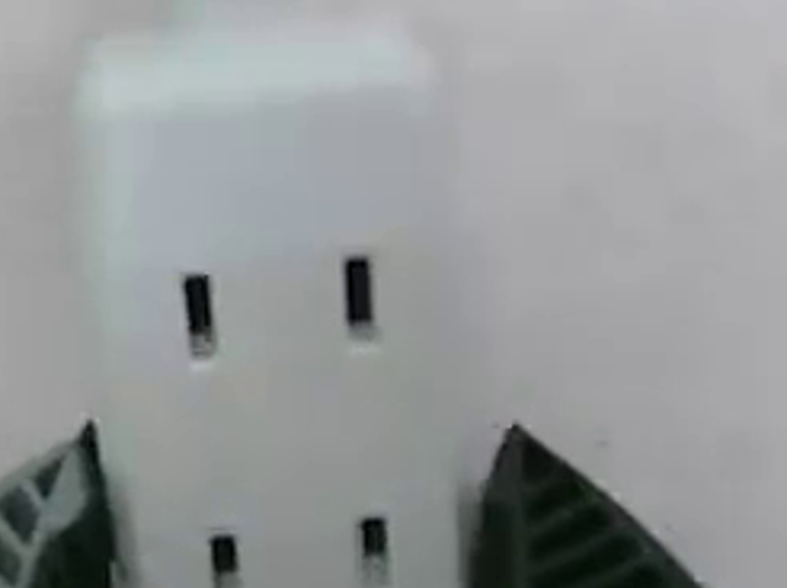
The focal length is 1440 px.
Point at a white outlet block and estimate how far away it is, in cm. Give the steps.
Position in the image: (270, 289)
Endpoints: (97, 308), (438, 285)
Span in pixels = sqrt((438 - 97)^2 + (308 - 285)^2) = 342 px
Physical span ≈ 2.7 cm
Depth = focal length * physical span / span in pixels = 1440 * 2.7 / 342 = 11.4 cm
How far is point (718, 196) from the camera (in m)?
0.133
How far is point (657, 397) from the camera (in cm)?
13.9
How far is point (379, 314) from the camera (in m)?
0.113
